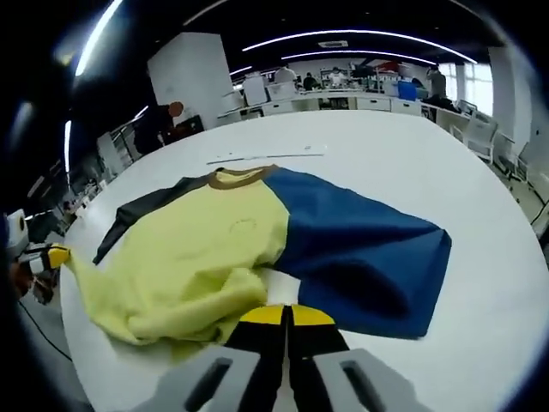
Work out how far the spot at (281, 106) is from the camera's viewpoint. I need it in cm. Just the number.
190.2

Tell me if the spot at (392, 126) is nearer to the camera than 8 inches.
no

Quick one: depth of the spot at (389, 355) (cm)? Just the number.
8.0

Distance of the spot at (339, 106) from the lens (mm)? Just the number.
3812

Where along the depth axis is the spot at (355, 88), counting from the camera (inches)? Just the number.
154.0

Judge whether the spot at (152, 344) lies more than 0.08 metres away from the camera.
yes

